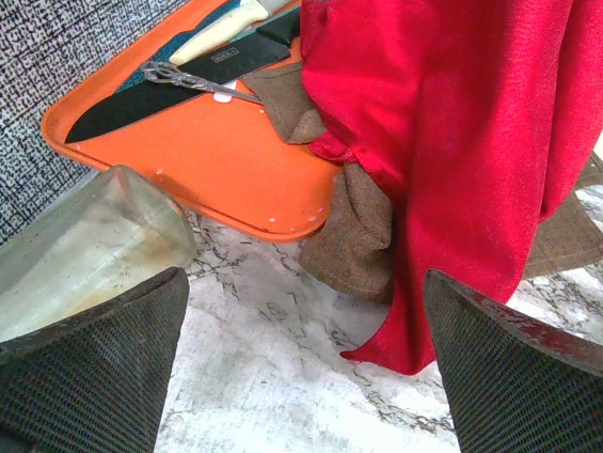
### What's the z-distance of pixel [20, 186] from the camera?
Approximately 0.296 m.

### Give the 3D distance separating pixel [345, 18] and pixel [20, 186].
0.251 m or so.

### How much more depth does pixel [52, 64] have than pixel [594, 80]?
0.078 m, approximately.

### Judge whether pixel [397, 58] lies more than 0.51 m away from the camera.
no

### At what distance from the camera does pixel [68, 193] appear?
0.337 m or so.

